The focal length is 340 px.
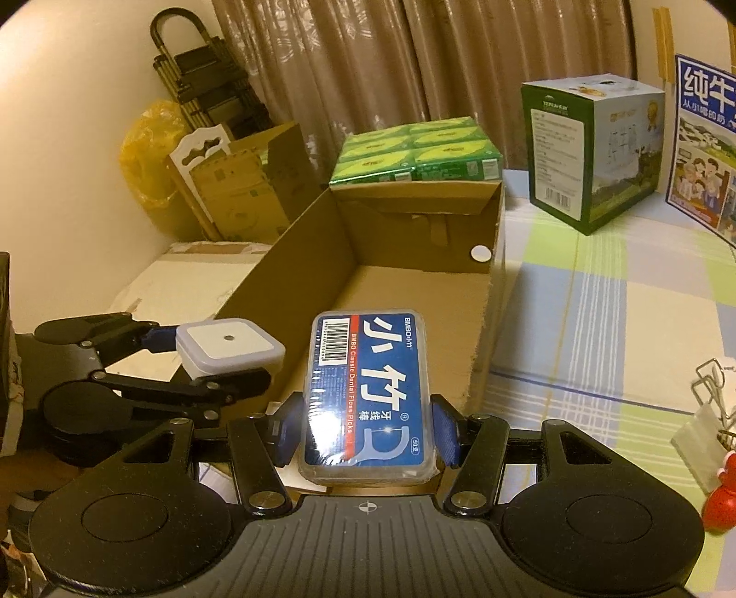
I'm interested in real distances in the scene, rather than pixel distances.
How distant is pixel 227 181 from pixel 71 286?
0.854 meters

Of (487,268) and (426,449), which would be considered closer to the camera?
(426,449)

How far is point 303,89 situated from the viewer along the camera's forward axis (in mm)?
1418

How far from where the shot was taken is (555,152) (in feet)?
1.257

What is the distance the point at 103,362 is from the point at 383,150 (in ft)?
1.706

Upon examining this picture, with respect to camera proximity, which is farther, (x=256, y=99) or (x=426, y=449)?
(x=256, y=99)

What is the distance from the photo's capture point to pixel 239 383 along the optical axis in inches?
7.40

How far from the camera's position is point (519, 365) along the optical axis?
1.037 feet

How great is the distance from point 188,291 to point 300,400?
1.192 metres

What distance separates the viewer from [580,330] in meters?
0.320

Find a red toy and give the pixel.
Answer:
(720, 494)

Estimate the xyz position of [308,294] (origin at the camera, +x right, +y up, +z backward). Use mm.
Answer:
(-68, 28, -393)

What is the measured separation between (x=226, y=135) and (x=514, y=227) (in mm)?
1389

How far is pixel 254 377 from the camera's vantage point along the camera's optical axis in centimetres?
19.7

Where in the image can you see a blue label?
(368, 391)

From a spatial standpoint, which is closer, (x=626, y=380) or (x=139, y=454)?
(x=139, y=454)

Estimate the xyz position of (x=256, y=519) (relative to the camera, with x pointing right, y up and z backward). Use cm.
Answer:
(-2.0, -3.6, -5.2)

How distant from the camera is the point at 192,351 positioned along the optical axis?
19.0 cm

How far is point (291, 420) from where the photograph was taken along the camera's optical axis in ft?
0.380
